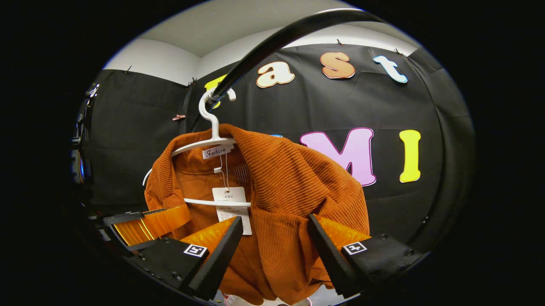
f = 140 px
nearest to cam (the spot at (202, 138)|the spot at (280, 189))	The spot at (280, 189).
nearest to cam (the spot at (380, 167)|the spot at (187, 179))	The spot at (187, 179).
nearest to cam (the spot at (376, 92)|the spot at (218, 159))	The spot at (218, 159).
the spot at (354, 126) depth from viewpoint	510 mm.
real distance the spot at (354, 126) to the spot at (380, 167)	239 mm.
